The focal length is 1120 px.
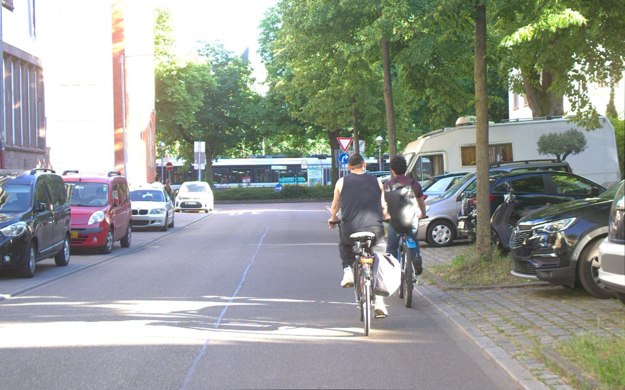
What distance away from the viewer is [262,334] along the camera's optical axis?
10.8 metres

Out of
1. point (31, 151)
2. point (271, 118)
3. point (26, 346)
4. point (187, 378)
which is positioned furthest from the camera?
point (271, 118)

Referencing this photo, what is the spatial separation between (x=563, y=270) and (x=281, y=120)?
6009cm

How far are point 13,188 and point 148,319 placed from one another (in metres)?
7.85

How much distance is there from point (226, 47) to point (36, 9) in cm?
4350

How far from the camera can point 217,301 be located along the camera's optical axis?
13838mm

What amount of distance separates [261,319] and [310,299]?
2116 mm

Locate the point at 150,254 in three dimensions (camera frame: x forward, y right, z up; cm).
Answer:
(2426, -347, -138)

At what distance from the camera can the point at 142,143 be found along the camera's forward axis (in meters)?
54.2

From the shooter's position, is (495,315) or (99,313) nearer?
(495,315)

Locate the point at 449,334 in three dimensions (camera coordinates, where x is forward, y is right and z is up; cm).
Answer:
(1081, 135, -138)

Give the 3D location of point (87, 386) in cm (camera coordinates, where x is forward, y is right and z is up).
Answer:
(822, -165, -143)

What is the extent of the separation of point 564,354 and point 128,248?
61.7 feet

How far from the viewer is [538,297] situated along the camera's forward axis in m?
13.3

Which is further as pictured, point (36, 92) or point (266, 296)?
point (36, 92)

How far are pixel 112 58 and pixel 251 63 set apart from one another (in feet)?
84.0

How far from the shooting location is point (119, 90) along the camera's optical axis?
52.9 meters

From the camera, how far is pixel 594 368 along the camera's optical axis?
26.8 ft

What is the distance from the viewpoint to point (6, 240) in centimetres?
1767

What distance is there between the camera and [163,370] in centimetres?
876

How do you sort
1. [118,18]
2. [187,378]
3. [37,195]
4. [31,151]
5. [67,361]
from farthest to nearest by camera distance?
[118,18] > [31,151] > [37,195] > [67,361] > [187,378]

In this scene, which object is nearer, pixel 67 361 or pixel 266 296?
pixel 67 361

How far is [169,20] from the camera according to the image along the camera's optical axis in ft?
215
